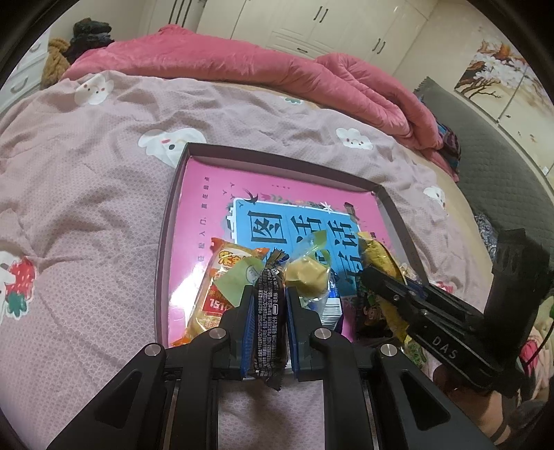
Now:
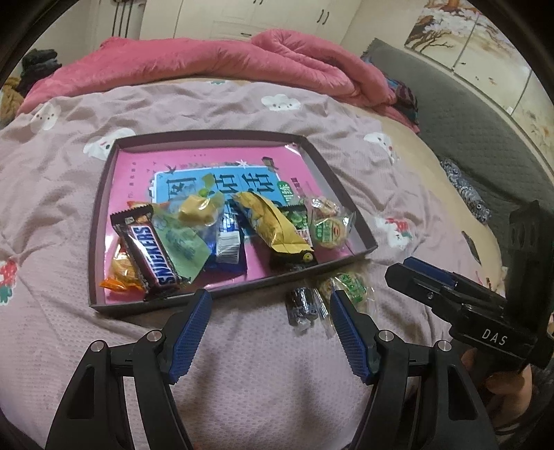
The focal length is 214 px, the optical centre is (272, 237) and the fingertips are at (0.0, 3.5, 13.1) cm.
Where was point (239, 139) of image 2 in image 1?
[322, 177]
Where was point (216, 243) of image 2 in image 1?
[319, 313]
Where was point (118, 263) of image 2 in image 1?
[200, 323]
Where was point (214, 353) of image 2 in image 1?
[292, 418]
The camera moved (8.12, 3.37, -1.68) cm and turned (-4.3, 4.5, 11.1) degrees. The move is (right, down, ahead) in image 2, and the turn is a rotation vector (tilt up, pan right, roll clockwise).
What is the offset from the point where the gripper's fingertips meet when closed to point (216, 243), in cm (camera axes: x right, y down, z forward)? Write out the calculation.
Match in image 1: (319, 313)
Lens distortion: small
With the camera's turn undone = (319, 313) rotated by (4.3, -4.5, -11.1) degrees = (313, 286)
Parallax in x = 313 - 216 = 97 px
Pixels from centre = 313 - 272 = 41 px
Depth = (focal length × move right - pixels from centre × move ahead) / parallax = (214 × 8.12 - 41 × (-1.68)) / 97 = (1737.68 - (-68.88)) / 97 = 1806.56 / 97 = 18.6 cm
Right of the camera ≈ -5.1 cm
Down from the camera ≈ 0.6 cm
From the fingertips = (right, down, depth) - fingertips = (-5.1, 0.6, 18.6) - (0.0, 3.5, 13.1) = (-5.1, -2.9, 5.5) cm
Between the fingers? no
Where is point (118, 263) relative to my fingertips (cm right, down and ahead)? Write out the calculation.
Match in image 1: (200, 323)
Lens distortion: too large to triangulate
Estimated depth ≈ 14.1 cm
Right of the camera ≈ -12.6 cm
Down from the camera ≈ 2.1 cm
From the fingertips = (right, down, depth) - fingertips = (-12.6, 2.1, 14.1) - (0.0, 3.5, 13.1) = (-12.6, -1.4, 1.0) cm
Between the fingers? no
